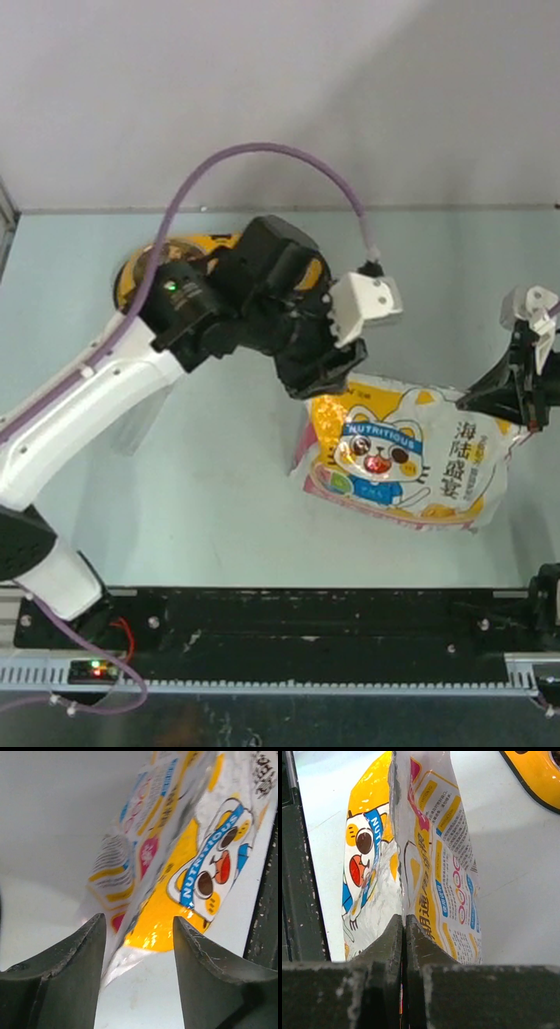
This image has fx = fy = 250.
Q1. How far is the foil at (417,849) displaced sideways from the gripper fingers? In centimeters, please. Round it. Just the number. Use signs: + is left.
A1. -1

Q2. How much does the wrist need to advance for the fingertips to be even with the black rail at (282,867)? In centimeters, please. Round it. Just the number.
A2. 25

Q3. left or right to line up w/ the black rail at (282,867)?
A3. left

